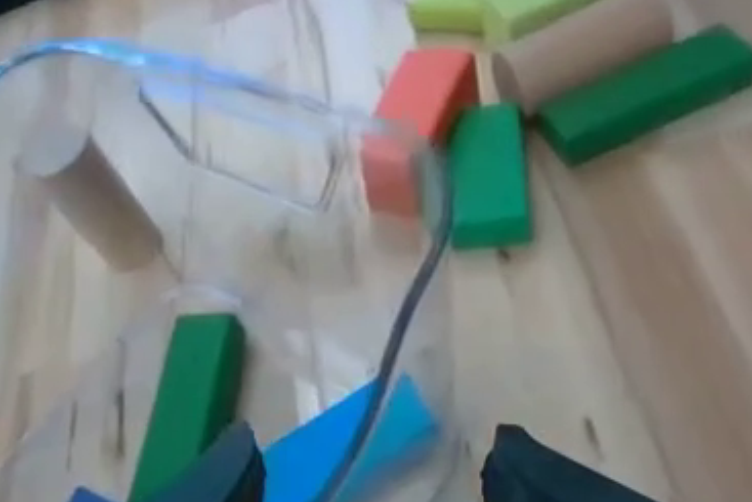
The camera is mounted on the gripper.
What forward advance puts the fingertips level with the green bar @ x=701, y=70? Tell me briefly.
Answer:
The green bar @ x=701, y=70: 6.4in.
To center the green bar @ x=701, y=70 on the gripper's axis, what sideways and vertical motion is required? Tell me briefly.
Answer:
It's 5.2in to the right and 2.7in up.
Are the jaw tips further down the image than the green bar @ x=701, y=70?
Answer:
Yes.
